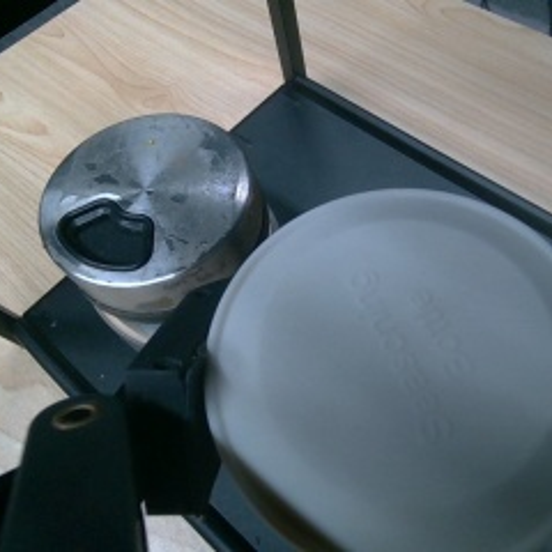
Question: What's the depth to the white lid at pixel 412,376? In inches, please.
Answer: About 2.9 in.

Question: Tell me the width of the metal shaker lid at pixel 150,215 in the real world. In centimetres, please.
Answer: About 5.0 cm, judging by the image.

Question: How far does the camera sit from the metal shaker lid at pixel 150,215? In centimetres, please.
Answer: Somewhere near 11.7 cm.

